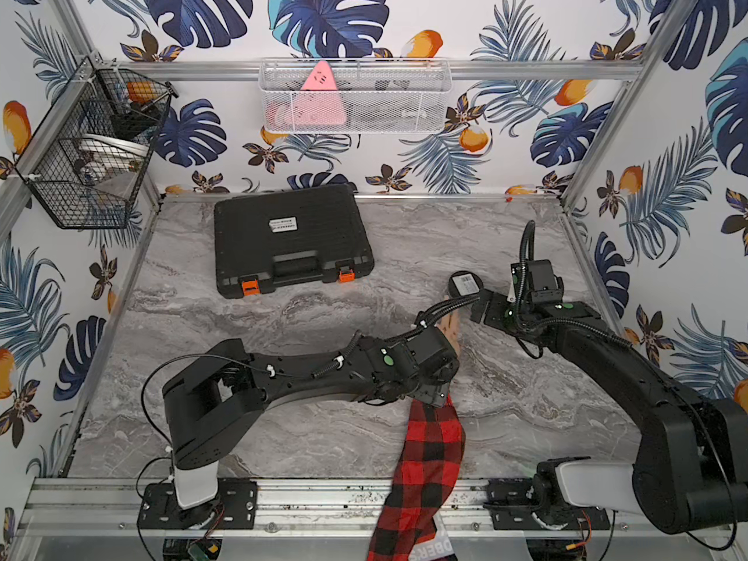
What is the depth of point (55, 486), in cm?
79.3
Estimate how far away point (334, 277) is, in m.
1.019
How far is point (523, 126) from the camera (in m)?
1.093
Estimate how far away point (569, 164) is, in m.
1.197
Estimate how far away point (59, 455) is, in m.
0.859
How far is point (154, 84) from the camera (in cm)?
95.4
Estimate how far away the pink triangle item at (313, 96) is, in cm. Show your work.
Endpoints: (313, 67), (313, 126)
Real size ≈ 11.9 cm
Size in the image = 126 − 67 = 59 px
Focal length ≈ 430 px
Depth = focal length × real size / size in the image = 430 × 11.9 / 59 = 86.7 cm
